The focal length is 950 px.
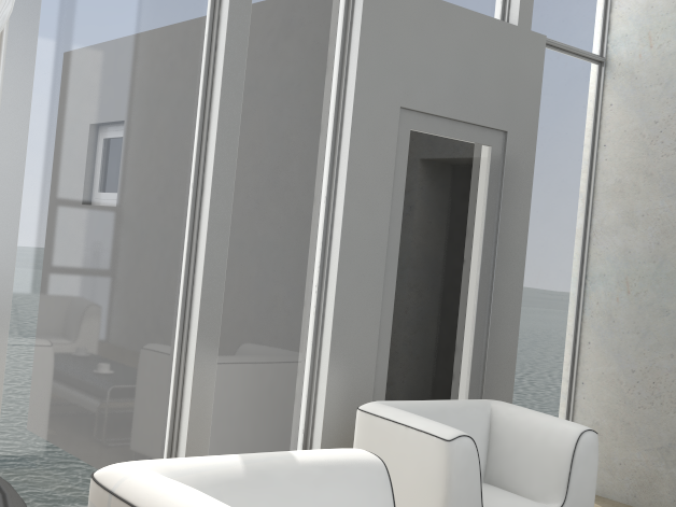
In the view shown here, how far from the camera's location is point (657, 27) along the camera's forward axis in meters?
5.64

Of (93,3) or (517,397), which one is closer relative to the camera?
(93,3)

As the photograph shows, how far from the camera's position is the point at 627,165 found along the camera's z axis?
5.74 m

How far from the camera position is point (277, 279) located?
15.1 ft

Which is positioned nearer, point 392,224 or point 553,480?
point 553,480

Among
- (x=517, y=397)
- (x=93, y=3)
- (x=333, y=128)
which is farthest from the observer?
(x=517, y=397)

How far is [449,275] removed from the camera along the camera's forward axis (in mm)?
5158

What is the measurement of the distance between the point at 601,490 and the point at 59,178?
3689 mm

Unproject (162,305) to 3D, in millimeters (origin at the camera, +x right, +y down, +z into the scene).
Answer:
(-766, 226, 4250)

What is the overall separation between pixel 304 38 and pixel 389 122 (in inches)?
23.4

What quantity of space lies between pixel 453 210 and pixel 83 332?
208 cm

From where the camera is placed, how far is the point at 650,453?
5464 millimetres

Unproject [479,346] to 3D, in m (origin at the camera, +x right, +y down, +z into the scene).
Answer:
(0.79, 0.52, 5.31)

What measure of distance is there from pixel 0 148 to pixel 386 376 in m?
2.20

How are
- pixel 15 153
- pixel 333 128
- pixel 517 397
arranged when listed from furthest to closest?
1. pixel 517 397
2. pixel 333 128
3. pixel 15 153

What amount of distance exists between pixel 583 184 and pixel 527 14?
118 centimetres

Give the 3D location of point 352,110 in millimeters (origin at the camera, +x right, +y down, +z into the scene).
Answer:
(73, -699, 4666)

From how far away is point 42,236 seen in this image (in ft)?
12.9

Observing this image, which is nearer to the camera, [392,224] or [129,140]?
[129,140]

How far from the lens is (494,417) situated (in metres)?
4.31

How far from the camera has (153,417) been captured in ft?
14.0

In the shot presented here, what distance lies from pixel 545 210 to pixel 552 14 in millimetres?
1180

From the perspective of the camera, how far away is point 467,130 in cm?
516
